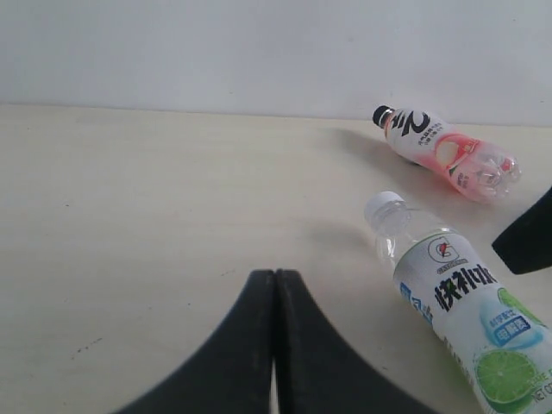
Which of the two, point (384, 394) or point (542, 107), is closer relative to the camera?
point (384, 394)

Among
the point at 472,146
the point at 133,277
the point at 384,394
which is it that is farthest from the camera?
the point at 472,146

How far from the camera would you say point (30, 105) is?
2.108ft

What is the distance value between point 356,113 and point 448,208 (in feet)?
0.833

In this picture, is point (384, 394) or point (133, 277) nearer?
point (384, 394)

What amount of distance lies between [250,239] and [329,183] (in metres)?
0.145

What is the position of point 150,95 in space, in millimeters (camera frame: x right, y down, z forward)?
(-188, -140, 646)

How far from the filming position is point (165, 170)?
1.676 feet

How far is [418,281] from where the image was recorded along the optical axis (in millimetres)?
295

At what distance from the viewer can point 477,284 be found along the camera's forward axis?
0.270 meters

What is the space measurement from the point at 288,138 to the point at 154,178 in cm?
20.7

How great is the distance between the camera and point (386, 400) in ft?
0.201

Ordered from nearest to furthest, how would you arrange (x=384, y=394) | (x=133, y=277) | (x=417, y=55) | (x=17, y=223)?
(x=384, y=394) → (x=133, y=277) → (x=17, y=223) → (x=417, y=55)

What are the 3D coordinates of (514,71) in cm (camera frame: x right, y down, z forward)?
(36.9, -17.9, 66.0)

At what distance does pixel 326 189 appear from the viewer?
1.647 ft

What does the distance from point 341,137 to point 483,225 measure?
23.8cm

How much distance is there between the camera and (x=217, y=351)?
0.076 m

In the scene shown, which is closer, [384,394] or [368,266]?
[384,394]

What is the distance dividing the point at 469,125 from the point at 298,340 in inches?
27.91

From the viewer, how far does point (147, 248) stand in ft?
1.287

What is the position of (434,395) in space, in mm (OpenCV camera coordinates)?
(109, 141, 291)

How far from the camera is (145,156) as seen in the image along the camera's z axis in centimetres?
53.5

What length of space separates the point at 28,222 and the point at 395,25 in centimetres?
52.5
